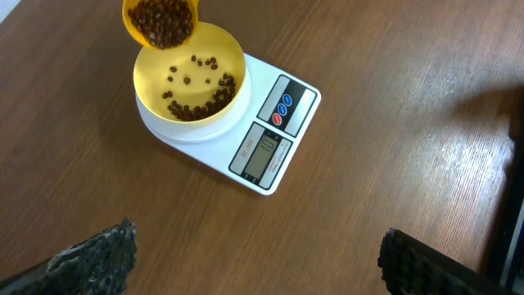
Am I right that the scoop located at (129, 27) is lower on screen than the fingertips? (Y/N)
N
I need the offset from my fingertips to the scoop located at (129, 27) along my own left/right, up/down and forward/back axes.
left 0.118 m, up 0.065 m, forward 0.188 m
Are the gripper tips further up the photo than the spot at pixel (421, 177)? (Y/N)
N
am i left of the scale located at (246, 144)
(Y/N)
N
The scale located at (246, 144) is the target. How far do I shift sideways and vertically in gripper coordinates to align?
left 0.019 m, down 0.067 m
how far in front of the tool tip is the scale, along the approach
around 0.222 m
